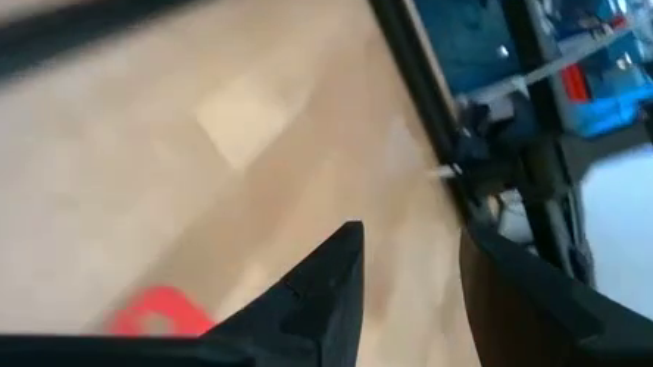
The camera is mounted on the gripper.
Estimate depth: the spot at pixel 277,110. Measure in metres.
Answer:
0.348 m
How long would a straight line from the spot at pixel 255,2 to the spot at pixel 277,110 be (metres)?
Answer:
0.083 m
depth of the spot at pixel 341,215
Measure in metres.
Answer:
0.392 m
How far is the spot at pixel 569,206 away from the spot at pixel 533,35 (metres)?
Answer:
0.420 m
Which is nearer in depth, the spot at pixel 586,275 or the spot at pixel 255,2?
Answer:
the spot at pixel 255,2
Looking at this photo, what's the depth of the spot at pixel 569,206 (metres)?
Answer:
1.086 m
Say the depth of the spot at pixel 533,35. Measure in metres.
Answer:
0.927 m
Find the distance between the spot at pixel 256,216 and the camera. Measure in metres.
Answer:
0.305 m
